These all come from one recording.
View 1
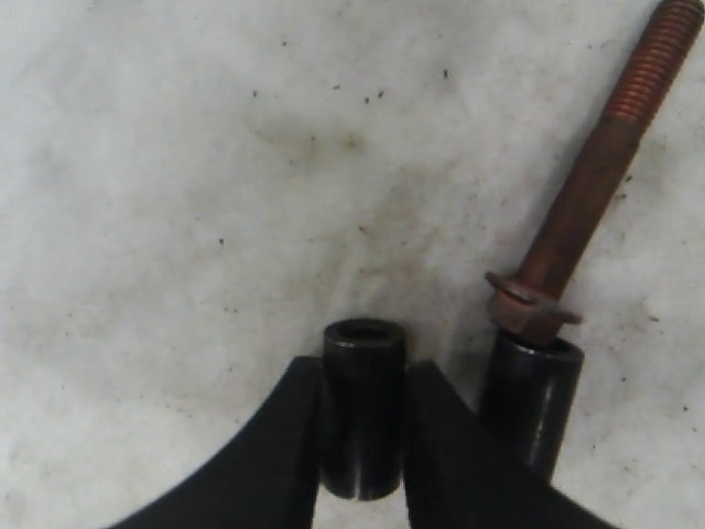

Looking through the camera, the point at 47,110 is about 4.5 inches away.
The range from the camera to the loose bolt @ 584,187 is 4.2 inches.
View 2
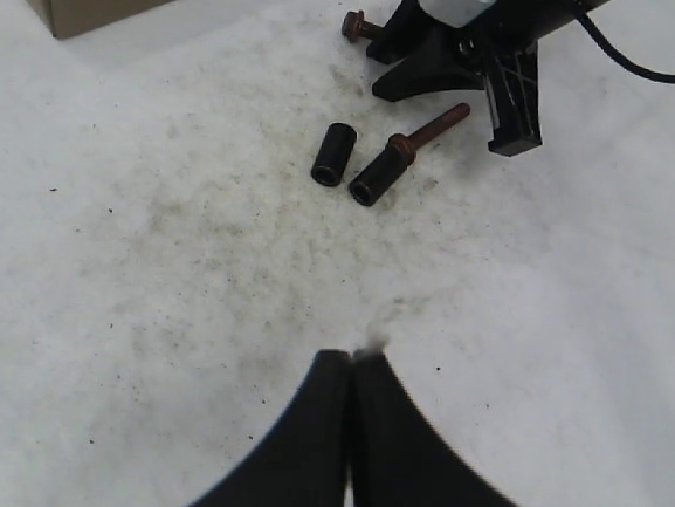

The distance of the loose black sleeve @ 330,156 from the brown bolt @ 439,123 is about 3.3 inches.
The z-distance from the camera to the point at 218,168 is 12.3 inches.
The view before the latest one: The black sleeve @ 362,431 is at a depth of 4.3 inches.
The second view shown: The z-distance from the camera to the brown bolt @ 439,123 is 14.1 inches.
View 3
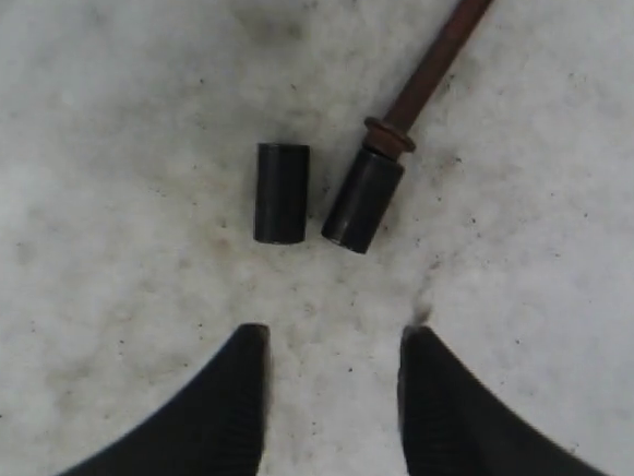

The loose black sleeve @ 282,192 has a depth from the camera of 6.9 inches.
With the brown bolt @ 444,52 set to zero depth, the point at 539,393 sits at 1.4 inches.
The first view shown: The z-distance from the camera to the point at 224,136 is 4.5 inches.
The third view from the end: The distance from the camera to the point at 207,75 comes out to 4.4 inches.
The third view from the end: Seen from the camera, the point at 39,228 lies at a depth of 4.7 inches.
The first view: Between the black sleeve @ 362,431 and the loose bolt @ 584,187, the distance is 2.6 inches.
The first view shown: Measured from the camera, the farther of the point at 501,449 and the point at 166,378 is the point at 166,378.
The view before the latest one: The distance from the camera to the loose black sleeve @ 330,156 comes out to 12.5 inches.
